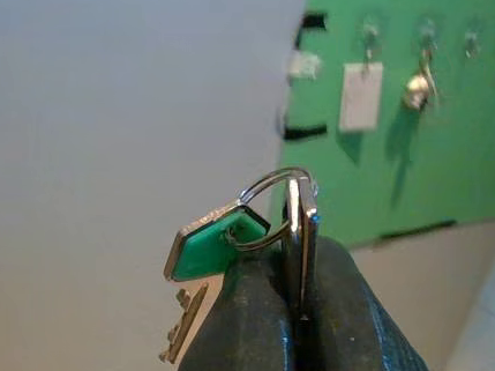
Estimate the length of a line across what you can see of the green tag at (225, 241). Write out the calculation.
Physical size ≈ 2.3 cm
Opposite edges: (167, 266), (268, 223)
Size in pixels = √((268 - 167)² + (266 - 223)²) = 110 px
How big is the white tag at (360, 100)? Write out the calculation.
Physical size ≈ 7.4 cm
Opposite edges: (358, 131), (364, 64)
Size in pixels = √((364 - 358)² + (131 - 64)²) = 67 px
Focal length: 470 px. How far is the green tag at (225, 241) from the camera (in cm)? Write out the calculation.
Distance = focal length · physical size / size in pixels = 470 · 2.3 / 110 = 9.8 cm
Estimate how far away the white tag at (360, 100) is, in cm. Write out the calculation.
Distance = focal length · physical size / size in pixels = 470 · 7.4 / 67 = 51.9 cm
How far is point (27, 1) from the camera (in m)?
0.34
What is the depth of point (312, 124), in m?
0.52
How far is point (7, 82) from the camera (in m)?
0.36
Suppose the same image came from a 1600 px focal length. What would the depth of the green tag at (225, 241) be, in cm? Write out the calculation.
Distance = focal length · physical size / size in pixels = 1600 · 2.3 / 110 = 33.5 cm
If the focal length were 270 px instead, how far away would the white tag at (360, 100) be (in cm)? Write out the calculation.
Distance = focal length · physical size / size in pixels = 270 · 7.4 / 67 = 29.8 cm
